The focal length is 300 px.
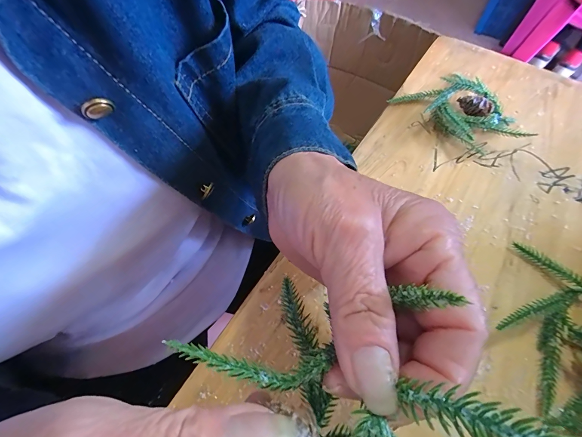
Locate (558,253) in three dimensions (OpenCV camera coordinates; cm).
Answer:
(24.0, 3.1, 26.6)

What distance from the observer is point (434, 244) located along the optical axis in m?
0.108

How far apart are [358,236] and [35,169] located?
159mm

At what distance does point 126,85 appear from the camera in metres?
0.150

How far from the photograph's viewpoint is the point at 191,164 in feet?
0.647

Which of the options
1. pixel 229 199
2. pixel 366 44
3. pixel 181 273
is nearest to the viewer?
pixel 229 199

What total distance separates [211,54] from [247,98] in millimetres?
39

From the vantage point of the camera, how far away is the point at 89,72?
14.1 centimetres

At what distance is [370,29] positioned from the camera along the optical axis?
940 mm

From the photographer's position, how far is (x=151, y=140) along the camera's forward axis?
0.555 ft

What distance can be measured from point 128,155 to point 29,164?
4.4 centimetres

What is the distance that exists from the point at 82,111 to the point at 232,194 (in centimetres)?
13.2

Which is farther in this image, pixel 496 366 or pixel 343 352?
pixel 496 366

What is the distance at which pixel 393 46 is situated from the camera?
0.957 meters

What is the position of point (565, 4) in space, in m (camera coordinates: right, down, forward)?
(0.961, -0.750, 1.040)

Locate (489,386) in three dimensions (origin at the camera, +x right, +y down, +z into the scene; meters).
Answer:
(0.143, 0.121, 0.213)

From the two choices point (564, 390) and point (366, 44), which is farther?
point (366, 44)

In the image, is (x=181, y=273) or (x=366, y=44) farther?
(x=366, y=44)

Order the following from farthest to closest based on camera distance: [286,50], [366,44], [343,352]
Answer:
1. [366,44]
2. [286,50]
3. [343,352]

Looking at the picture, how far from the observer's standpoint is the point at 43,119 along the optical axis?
141 mm

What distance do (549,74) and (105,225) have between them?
0.515 meters

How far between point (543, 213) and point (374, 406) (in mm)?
295

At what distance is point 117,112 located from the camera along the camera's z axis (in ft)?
0.510
